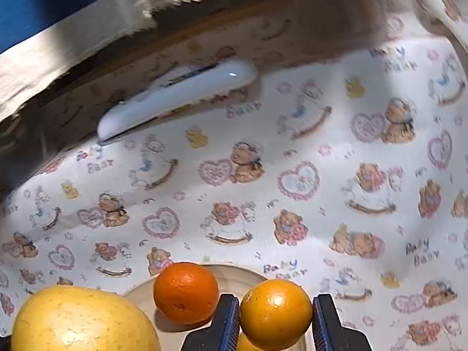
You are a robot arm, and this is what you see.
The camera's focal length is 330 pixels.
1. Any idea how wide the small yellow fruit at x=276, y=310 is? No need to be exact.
It measures about 0.03 metres.
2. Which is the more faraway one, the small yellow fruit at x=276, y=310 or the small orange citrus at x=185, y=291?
The more distant is the small orange citrus.
